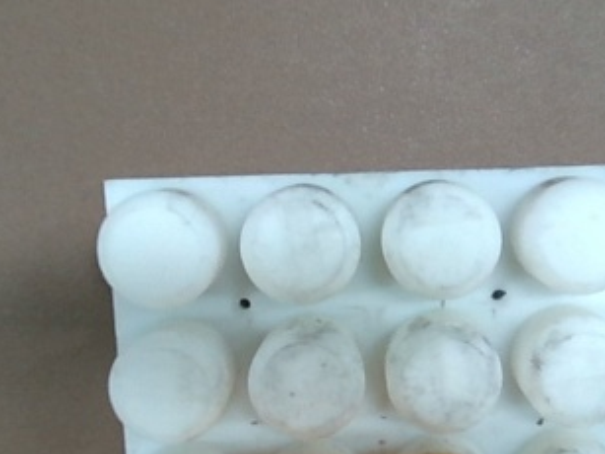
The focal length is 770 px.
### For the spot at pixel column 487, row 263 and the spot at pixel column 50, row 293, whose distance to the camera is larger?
the spot at pixel column 50, row 293

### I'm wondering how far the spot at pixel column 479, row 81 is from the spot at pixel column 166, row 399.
~10.6 cm

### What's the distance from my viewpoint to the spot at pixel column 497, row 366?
~17.0 cm

